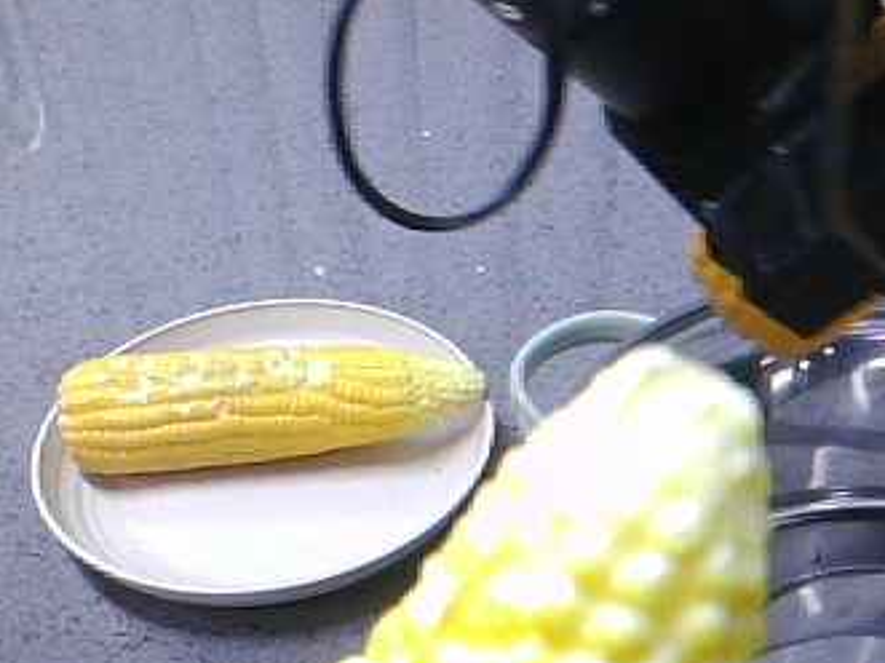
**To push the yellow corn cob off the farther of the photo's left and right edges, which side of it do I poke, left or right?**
left

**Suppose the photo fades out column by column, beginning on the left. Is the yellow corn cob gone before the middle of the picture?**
yes

